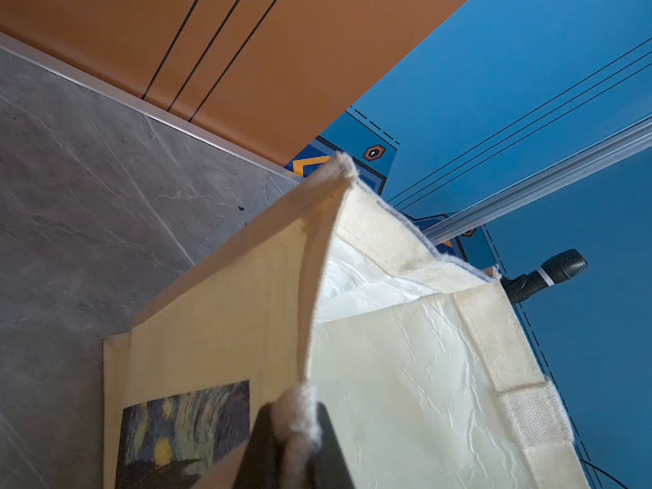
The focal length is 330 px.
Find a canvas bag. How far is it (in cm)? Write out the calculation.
Pixel: (423, 354)
Edges: (105, 345), (528, 345)
Span in pixels = 528 − 105 = 423 px
True span ≈ 35.0 cm
Distance from the camera = focal length × true span / span in pixels = 330 × 35.0 / 423 = 27.3 cm
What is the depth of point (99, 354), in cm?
29.5
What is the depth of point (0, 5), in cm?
35.5
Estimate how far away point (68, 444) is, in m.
0.256
